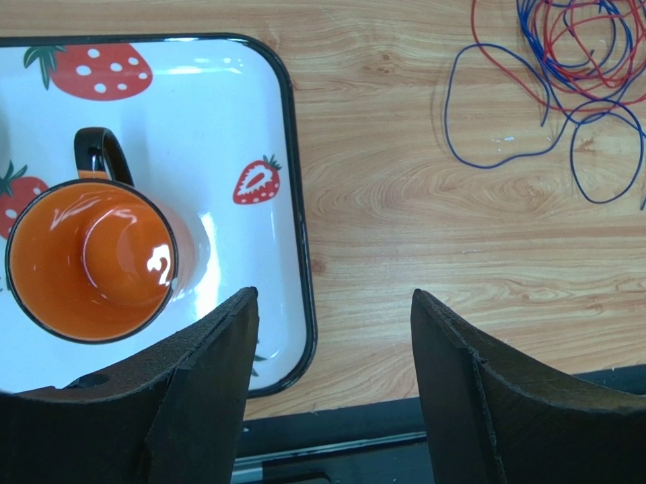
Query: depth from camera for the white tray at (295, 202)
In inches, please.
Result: 12.9
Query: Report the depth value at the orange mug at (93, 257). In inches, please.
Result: 12.2
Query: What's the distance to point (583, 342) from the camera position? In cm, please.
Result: 38.2
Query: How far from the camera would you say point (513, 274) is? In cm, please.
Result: 37.1
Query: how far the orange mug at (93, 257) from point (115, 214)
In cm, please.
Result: 3.4
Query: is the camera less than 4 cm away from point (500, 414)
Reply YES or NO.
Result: NO
